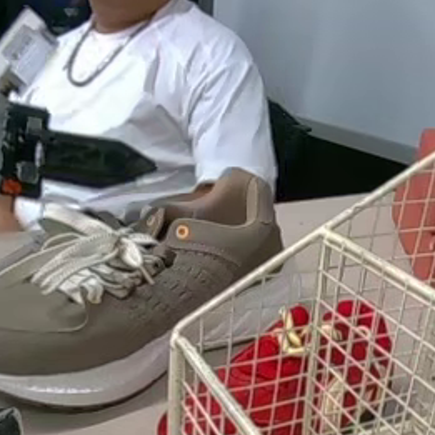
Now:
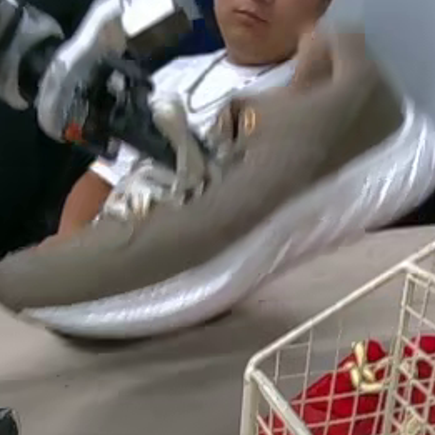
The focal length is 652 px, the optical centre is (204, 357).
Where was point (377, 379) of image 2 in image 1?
[302, 343]
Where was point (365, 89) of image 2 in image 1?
moved
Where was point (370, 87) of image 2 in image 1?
moved
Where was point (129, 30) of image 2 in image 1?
moved
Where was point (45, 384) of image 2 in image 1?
out of view
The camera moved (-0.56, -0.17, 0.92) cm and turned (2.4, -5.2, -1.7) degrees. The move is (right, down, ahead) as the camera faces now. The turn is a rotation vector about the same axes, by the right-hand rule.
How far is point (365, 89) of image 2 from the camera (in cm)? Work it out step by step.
Same point in image 1: it moved, so can't triangulate
Depth by eye ≈ 36.7 cm
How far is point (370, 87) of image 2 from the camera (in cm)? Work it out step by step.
Same point in image 1: it moved, so can't triangulate
Depth by eye ≈ 36.8 cm
